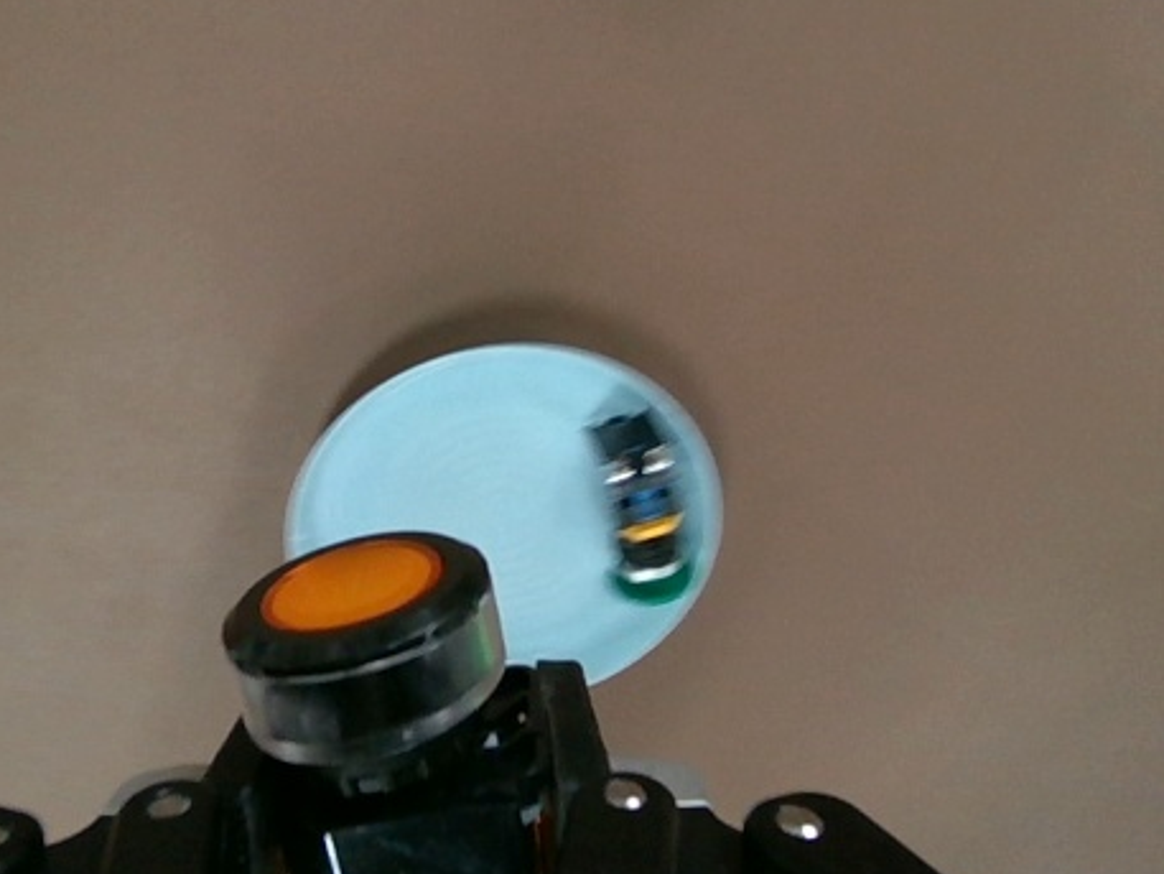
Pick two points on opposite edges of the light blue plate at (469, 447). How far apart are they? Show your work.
Actual span: about 17.3 cm
Edges: (349, 410), (706, 579)
Apparent span = sqrt((706 - 349)^2 + (579 - 410)^2) = 395 px
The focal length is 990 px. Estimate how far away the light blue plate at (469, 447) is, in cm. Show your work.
Depth = focal length * actual span / apparent span = 990 * 17.3 / 395 = 43.4 cm
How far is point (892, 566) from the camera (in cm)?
47.1
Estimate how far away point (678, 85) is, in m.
0.371
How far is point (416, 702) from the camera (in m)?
0.122
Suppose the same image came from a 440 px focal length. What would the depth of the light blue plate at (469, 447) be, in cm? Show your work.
Depth = focal length * actual span / apparent span = 440 * 17.3 / 395 = 19.3 cm
